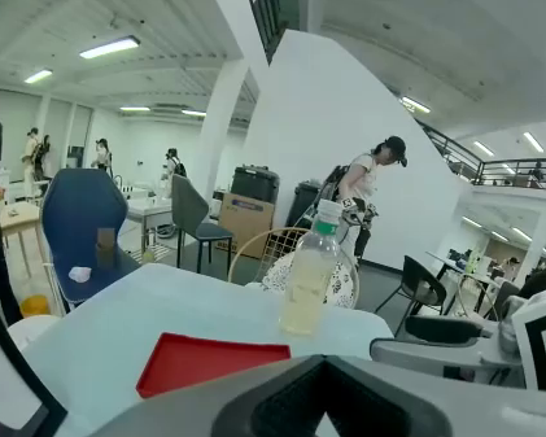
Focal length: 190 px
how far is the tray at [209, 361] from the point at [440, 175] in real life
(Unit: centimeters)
Approximately 399 centimeters.
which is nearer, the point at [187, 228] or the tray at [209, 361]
The tray at [209, 361].
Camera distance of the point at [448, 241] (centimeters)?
Approximately 455 centimeters.
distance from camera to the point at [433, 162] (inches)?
Approximately 106 inches.
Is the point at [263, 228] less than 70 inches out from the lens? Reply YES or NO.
NO.
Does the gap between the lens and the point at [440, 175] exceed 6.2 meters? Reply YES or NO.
NO.
